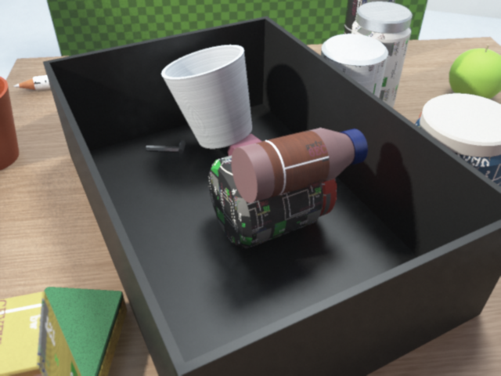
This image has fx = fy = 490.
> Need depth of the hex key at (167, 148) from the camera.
About 58 cm
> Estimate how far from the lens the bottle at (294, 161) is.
About 38 cm
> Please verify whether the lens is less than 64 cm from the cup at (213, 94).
Yep
